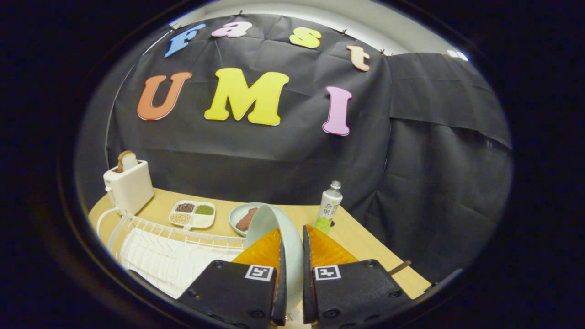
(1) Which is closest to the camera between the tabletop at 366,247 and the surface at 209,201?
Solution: The tabletop at 366,247
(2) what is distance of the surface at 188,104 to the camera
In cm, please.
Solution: 45cm
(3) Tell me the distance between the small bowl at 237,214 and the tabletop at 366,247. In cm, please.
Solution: 47cm
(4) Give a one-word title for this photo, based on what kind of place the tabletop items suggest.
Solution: Kitchen
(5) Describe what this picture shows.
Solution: A fisheye view shows a gripper with orange fingers over a wooden table holding a toaster, a dish rack, food dishes and a bottle, in front of a black cloth decorated with colourful letters.
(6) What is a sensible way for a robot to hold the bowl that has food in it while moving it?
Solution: Keep it level
